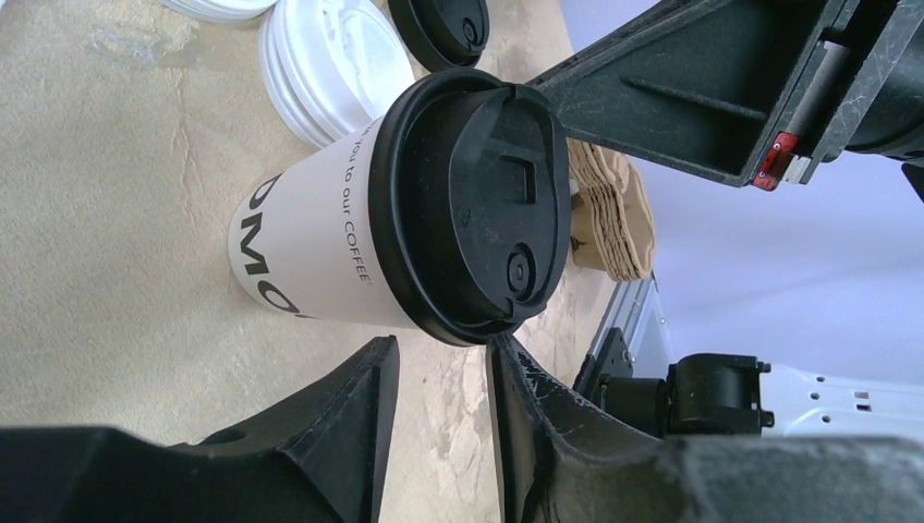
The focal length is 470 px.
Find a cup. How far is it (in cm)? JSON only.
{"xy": [405, 231], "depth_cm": 12.6}
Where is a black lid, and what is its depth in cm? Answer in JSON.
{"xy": [470, 195], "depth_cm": 12.8}
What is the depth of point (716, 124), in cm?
16.5
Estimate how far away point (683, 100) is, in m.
0.162
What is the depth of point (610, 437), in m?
0.068
